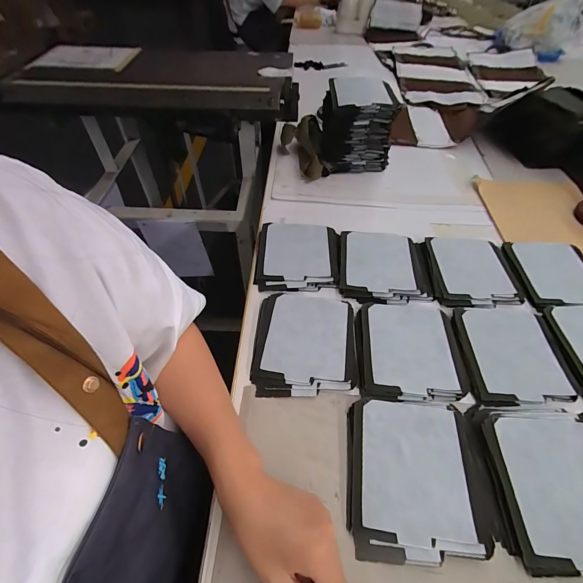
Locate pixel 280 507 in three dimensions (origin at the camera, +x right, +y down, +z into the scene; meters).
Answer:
(-0.009, 0.184, 0.272)

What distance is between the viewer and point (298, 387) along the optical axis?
0.397 meters

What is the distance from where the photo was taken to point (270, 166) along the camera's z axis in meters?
0.668

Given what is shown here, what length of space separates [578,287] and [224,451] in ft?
1.886

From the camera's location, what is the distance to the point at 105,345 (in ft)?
0.711

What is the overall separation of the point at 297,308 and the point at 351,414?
0.165 metres

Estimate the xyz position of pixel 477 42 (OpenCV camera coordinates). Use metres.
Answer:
(0.720, -0.965, 1.232)

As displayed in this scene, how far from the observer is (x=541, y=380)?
0.403 meters

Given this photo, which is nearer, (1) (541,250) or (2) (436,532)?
(2) (436,532)

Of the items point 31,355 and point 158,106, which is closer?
point 31,355

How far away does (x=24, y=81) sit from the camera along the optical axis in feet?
2.193

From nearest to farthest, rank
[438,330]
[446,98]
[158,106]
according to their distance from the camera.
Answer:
[438,330], [158,106], [446,98]

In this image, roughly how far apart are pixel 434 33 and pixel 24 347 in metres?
1.742

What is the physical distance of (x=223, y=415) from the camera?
33.3cm

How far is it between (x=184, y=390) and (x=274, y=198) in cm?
42.1

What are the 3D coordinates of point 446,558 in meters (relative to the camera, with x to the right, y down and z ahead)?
(0.147, 0.253, 0.302)

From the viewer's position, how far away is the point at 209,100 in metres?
0.636

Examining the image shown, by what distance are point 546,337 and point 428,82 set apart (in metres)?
0.953

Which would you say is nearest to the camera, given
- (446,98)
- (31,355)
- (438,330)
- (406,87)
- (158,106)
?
(31,355)

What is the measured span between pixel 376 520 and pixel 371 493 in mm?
23

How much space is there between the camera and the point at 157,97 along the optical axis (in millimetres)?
654

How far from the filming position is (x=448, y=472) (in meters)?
0.339

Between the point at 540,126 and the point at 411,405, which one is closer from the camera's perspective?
the point at 411,405
